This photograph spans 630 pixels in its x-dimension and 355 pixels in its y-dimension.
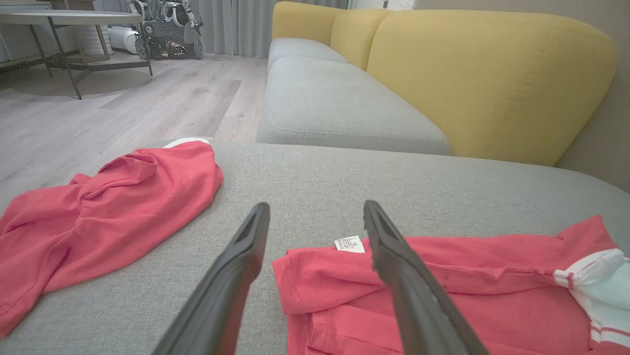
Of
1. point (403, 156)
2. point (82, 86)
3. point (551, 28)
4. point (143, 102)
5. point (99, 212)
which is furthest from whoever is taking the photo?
point (82, 86)

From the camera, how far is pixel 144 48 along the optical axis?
2323 millimetres

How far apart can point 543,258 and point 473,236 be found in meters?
0.073

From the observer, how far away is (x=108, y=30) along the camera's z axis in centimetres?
253.6

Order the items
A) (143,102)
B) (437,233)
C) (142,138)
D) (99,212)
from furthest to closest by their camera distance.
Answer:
(143,102) → (142,138) → (437,233) → (99,212)

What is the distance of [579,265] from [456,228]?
0.380 ft

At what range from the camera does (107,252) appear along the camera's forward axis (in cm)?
20.8

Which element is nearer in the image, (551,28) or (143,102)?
(551,28)

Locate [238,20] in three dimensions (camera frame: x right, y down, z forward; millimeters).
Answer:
(-1020, -2204, 3097)

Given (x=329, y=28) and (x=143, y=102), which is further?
(x=329, y=28)

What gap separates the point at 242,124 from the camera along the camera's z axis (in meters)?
1.436

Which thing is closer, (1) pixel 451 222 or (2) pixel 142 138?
(1) pixel 451 222

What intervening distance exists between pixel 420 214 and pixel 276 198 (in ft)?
0.616

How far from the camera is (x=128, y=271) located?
0.214 m

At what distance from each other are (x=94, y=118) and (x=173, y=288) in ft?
5.217

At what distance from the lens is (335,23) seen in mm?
2341

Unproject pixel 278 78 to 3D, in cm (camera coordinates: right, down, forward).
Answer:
(-15.1, -44.8, 97.7)

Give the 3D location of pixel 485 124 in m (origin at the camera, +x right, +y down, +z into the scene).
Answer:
(0.467, -0.176, 0.651)

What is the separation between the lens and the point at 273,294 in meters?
0.211

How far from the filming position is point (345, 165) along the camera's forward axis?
40.3 centimetres

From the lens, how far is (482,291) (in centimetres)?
22.1

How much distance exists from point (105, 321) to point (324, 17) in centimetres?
291.8

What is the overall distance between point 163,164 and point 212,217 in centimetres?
8.7
